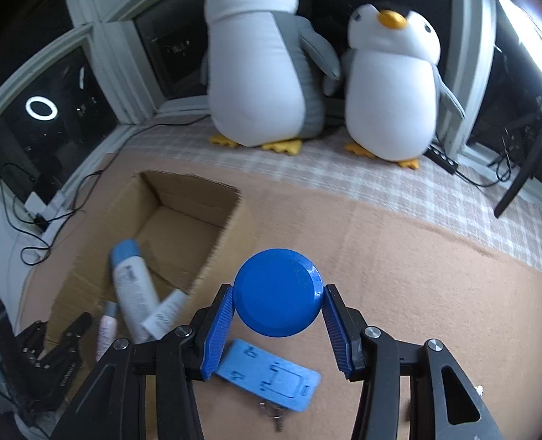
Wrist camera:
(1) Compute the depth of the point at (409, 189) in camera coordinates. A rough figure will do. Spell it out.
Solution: Two hundred thirty-two millimetres
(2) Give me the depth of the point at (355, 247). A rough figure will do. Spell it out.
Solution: Two hundred one millimetres
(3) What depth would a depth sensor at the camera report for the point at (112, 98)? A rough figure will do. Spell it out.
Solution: Four hundred twenty-one millimetres
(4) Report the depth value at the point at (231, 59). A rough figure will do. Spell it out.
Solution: Two hundred sixteen millimetres
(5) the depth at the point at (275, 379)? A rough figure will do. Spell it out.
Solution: One hundred thirty-eight millimetres
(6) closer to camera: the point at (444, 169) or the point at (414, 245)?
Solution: The point at (414, 245)
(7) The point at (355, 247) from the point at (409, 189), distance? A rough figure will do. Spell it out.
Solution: One hundred fifteen millimetres
